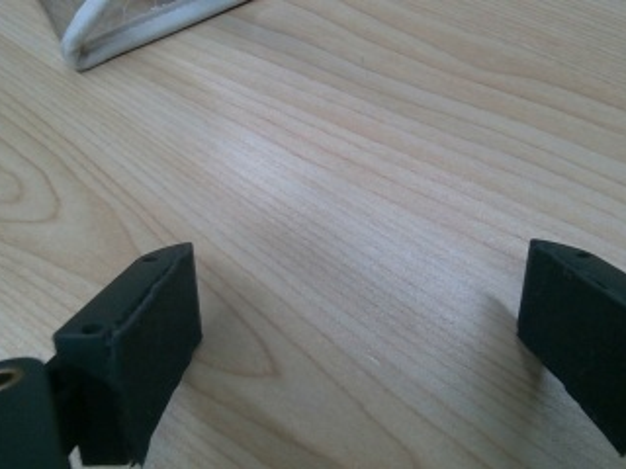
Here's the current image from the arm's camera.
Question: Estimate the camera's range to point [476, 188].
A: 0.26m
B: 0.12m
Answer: B

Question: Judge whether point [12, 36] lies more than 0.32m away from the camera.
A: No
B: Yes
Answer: A

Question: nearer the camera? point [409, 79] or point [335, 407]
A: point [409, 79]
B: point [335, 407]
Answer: B

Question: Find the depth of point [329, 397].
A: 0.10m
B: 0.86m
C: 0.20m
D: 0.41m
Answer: A

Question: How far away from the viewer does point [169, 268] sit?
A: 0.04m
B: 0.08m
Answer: B

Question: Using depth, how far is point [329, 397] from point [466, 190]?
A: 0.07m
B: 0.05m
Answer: A

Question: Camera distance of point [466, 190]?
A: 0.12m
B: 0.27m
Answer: A

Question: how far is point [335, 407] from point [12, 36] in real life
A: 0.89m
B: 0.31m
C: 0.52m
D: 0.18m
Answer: D

